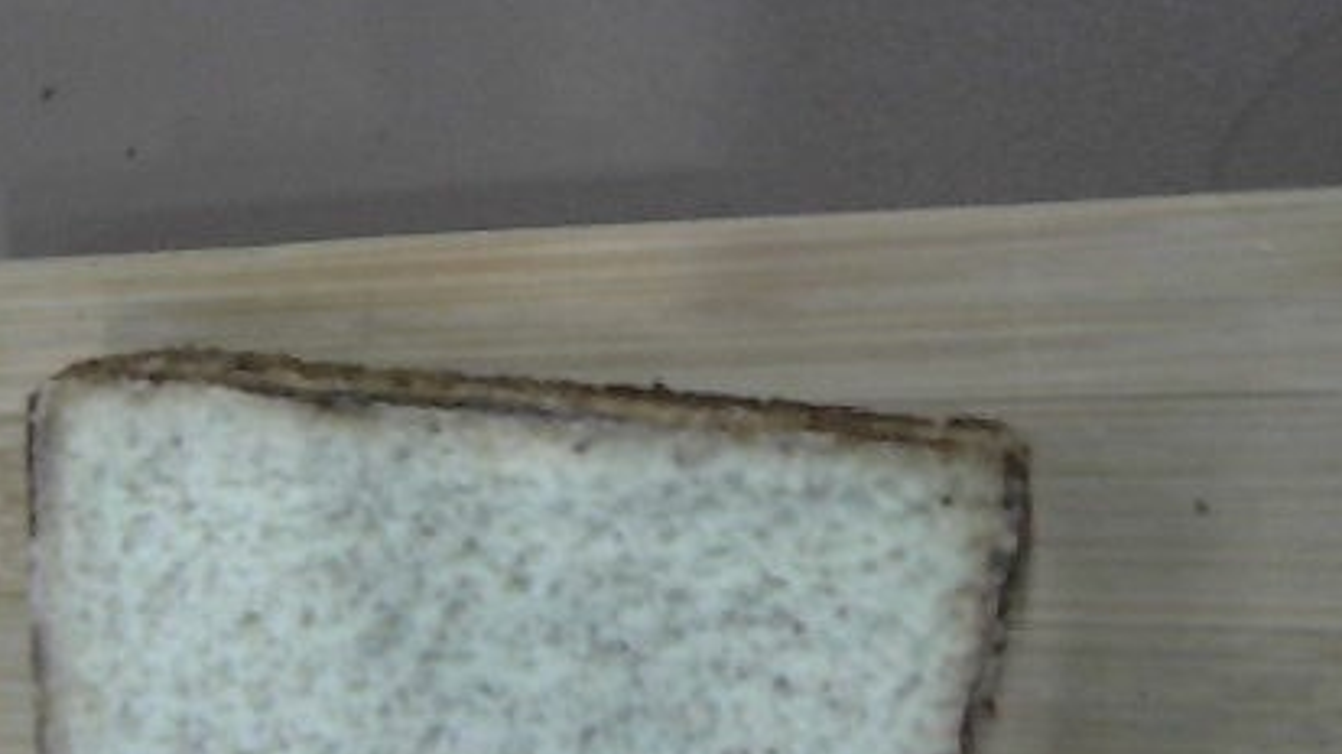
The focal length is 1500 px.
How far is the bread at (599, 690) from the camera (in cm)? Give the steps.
Physical span ≈ 10.2 cm
Endpoints: (40, 690), (982, 690)
Span in the image = 982 − 40 = 942 px
Distance = focal length × physical span ÷ span in the image = 1500 × 10.2 ÷ 942 = 16.2 cm
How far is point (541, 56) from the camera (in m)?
0.184
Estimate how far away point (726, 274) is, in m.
0.161
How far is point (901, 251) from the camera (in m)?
0.155
